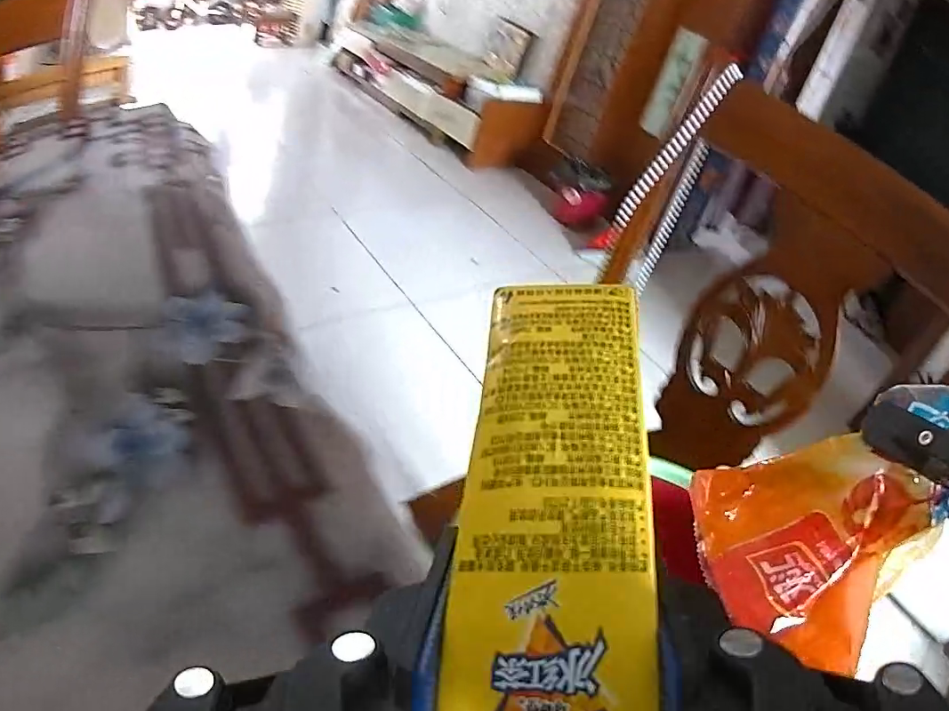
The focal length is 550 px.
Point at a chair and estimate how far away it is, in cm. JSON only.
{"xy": [749, 371], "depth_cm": 56.1}
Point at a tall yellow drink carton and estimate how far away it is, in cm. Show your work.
Position in the image: (559, 469)
Edges: (445, 582), (655, 586)
Size in pixels = sqrt((655 - 445)**2 + (586 - 582)**2) = 210 px
Real size ~ 3.7 cm
Distance from the camera = focal length * real size / size in pixels = 550 * 3.7 / 210 = 9.7 cm
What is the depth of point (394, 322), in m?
1.509
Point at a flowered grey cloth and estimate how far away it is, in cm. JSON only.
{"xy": [110, 425], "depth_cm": 20.8}
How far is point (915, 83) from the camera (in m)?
2.553
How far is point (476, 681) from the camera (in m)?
0.081
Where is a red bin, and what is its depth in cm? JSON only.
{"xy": [674, 521], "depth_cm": 41.0}
